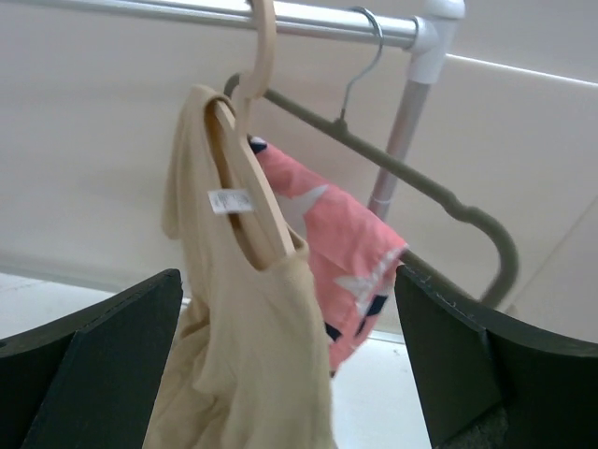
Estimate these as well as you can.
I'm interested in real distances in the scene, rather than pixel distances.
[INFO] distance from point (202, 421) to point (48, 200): 18.9 in
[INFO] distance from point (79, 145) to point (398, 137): 20.6 in
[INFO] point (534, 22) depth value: 17.1 in
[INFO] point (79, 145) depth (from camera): 23.4 in
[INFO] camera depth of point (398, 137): 12.7 in
